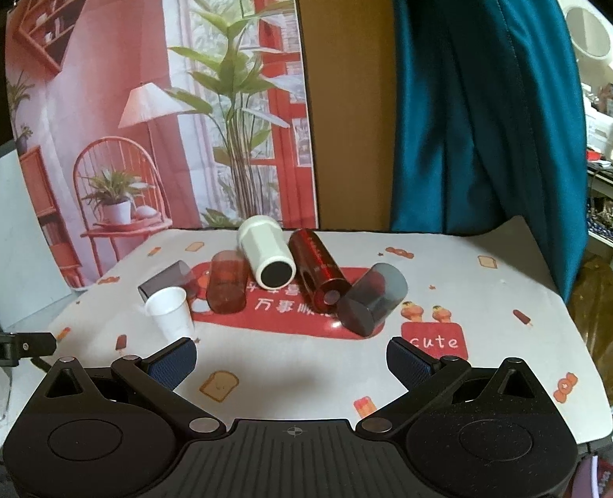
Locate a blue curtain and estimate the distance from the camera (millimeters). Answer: (482, 114), 410mm
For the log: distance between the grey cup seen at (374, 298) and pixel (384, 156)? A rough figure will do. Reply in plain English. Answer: distance from the grey cup seen at (374, 298) to pixel (384, 156) is roughly 392mm
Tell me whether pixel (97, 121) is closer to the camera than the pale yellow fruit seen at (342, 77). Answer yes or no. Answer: I can't tell, because I don't see any pale yellow fruit.
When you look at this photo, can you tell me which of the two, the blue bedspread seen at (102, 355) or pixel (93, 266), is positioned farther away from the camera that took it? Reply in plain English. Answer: I can't see the blue bedspread here.
